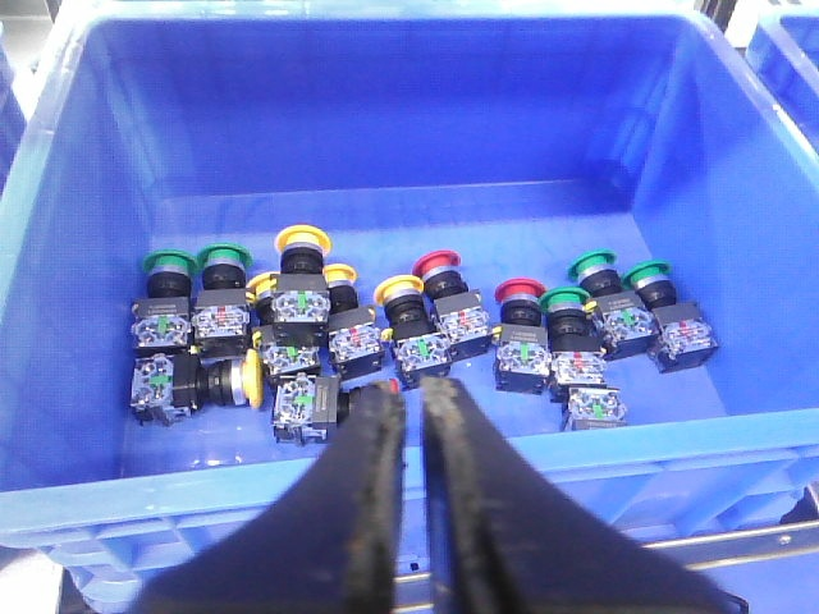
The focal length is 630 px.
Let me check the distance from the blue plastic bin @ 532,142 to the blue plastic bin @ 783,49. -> 18.2 cm
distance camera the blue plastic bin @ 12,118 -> 39.2 cm
